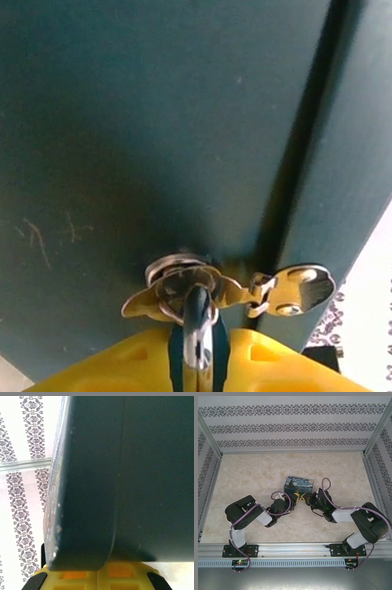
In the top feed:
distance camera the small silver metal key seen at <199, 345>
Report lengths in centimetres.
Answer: about 7.1 cm
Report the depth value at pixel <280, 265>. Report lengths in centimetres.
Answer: about 8.3 cm
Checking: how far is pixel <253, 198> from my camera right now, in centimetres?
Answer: about 7.1 cm
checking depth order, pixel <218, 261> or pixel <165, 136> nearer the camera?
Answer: pixel <165, 136>
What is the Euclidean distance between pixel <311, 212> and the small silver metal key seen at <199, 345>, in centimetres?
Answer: about 2.7 cm
